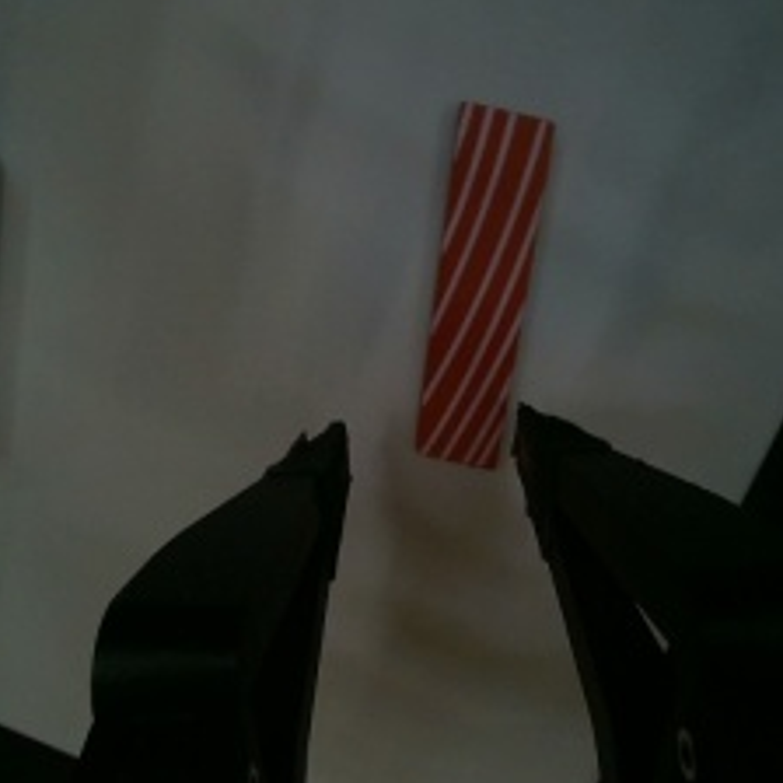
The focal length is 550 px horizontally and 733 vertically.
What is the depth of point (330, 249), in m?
0.157
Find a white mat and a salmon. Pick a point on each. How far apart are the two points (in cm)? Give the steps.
White mat: at (200, 141), depth ≈ 15.4 cm
Salmon: at (498, 281), depth ≈ 15.4 cm
Offset in the image plane ≈ 8.8 cm
Depth offset = 15.4 - 15.4 = 0.0 cm
Straight-line distance = sqrt(offset in the image plane^2 + depth offset^2) = sqrt(8.8^2 + 0.0^2) = 8.8 cm
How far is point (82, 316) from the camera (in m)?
0.167
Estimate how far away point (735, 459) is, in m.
0.163
